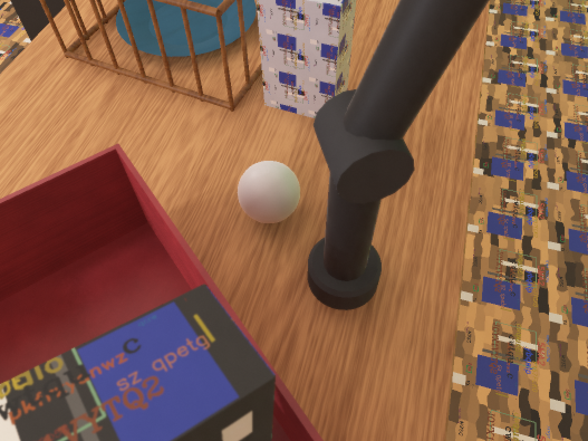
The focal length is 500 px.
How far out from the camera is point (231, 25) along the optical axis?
28.69 inches

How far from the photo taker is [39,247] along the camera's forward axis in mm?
467

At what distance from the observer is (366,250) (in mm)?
426

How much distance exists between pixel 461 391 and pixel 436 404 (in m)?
0.797

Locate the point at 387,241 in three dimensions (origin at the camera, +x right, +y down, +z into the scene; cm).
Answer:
(9.8, 2.2, 52.4)

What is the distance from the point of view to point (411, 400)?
0.434 metres

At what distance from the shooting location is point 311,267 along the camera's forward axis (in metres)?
0.468

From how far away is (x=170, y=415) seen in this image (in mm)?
195

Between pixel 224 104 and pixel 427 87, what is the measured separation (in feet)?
1.290

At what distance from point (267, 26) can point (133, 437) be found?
46.0cm

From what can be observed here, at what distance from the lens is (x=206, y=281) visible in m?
0.365

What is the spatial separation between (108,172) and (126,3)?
0.418 m

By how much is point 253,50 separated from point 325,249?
386 mm

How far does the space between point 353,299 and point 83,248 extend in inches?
10.85

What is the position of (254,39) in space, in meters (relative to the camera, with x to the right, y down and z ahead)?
(-0.057, -0.265, 0.721)

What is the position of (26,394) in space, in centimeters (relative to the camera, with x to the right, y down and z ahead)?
(-10.6, 6.9, 19.8)

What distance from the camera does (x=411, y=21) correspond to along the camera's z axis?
0.255 metres

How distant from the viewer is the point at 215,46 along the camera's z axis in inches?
27.07
